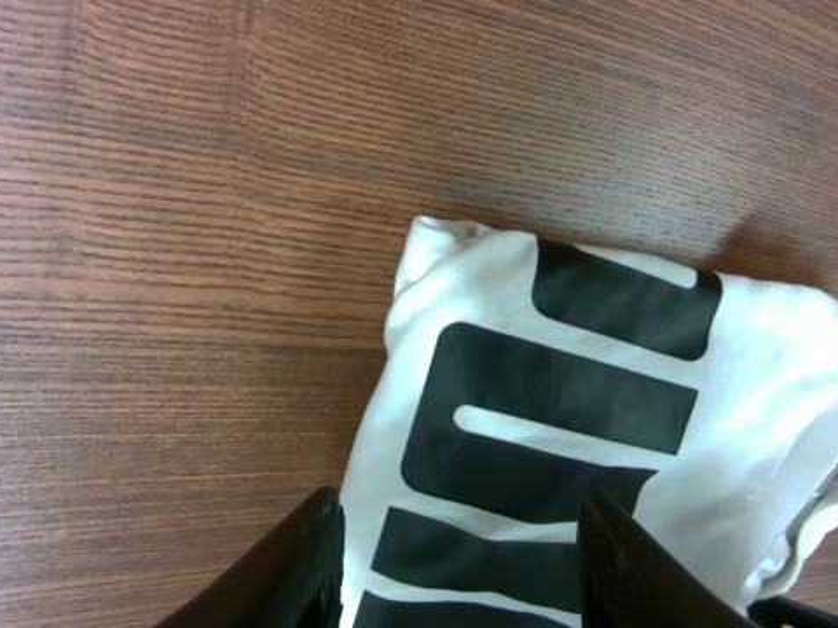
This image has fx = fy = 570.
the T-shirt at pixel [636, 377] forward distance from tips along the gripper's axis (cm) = 7.4
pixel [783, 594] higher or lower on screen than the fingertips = lower
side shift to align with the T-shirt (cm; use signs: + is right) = 5.2
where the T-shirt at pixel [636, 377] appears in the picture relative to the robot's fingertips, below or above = above
